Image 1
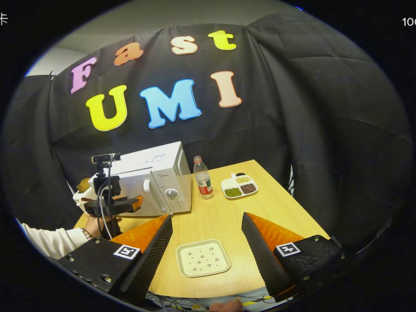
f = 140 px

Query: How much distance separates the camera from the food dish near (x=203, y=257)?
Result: 11.6 in
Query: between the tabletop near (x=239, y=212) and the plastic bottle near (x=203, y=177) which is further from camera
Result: the plastic bottle
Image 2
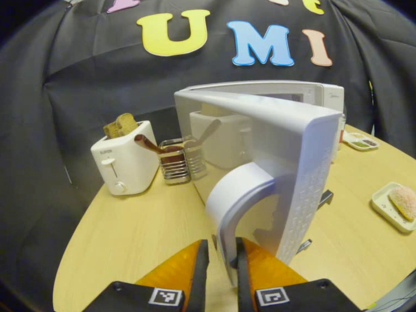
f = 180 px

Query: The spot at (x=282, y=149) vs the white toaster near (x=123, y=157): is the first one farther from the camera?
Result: no
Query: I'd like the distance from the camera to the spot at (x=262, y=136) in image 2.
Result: 3.8 in
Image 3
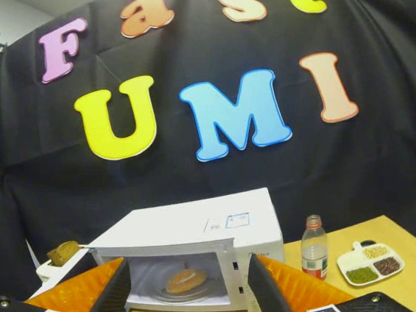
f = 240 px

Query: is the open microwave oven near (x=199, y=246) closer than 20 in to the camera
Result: yes
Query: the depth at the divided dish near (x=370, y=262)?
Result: 16.3 in
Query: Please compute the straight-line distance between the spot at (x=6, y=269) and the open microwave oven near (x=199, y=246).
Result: 41.0 in
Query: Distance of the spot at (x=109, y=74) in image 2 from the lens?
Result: 25.7 in
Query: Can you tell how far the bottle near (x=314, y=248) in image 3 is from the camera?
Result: 16.0 in
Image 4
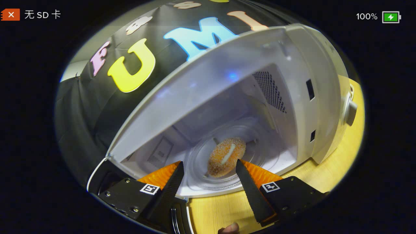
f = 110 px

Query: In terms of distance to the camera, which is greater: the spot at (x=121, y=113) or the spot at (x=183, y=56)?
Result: the spot at (x=121, y=113)
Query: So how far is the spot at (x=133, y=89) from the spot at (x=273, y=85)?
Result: 22.2 in
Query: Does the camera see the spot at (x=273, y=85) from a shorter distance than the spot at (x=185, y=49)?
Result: yes
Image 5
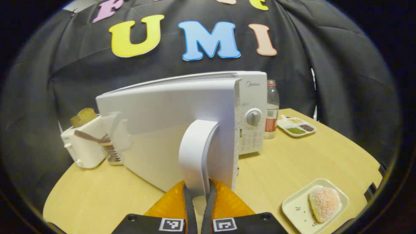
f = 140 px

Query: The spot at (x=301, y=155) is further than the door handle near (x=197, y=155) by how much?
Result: 9.8 in
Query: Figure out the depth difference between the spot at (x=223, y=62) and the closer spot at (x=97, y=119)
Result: 15.8 in
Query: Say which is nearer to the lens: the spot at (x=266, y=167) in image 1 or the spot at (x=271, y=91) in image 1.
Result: the spot at (x=271, y=91) in image 1
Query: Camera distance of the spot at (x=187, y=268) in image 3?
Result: 22.0 in
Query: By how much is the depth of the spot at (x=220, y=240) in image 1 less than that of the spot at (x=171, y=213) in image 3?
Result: 8.1 in
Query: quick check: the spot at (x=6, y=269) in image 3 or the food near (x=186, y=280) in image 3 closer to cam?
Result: the food near (x=186, y=280) in image 3
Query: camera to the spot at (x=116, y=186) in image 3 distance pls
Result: 31.2 in
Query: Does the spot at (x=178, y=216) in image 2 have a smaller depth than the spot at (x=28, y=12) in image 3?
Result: yes
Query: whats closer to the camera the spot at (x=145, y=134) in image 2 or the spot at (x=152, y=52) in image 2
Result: the spot at (x=145, y=134) in image 2
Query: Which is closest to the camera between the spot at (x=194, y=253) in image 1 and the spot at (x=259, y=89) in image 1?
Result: the spot at (x=194, y=253) in image 1
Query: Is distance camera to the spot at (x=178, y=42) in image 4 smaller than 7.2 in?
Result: no
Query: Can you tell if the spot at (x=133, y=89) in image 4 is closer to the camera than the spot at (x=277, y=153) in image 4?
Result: no
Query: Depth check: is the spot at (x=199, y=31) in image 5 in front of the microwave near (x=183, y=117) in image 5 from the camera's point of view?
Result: no
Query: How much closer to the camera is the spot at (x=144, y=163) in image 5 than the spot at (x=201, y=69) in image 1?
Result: 19.3 in
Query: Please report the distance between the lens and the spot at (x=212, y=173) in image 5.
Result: 5.6 in
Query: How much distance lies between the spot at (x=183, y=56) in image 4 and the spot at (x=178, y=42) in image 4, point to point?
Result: 3.8 in
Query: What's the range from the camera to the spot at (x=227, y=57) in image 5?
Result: 31.7 in
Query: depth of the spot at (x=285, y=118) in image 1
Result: 27.9 in
